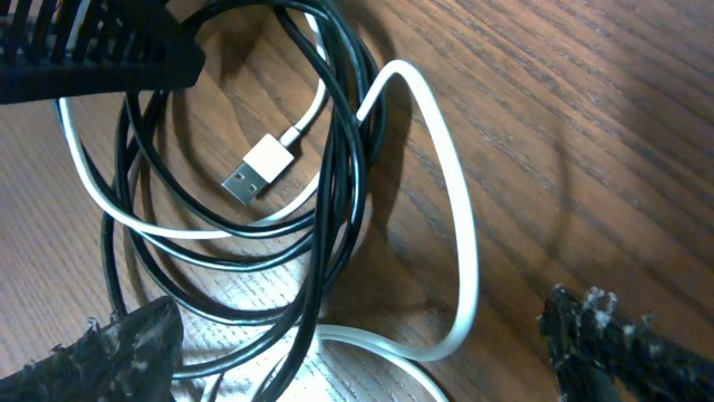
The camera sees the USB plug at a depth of 14.0 centimeters.
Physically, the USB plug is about 2.7 centimeters in length.
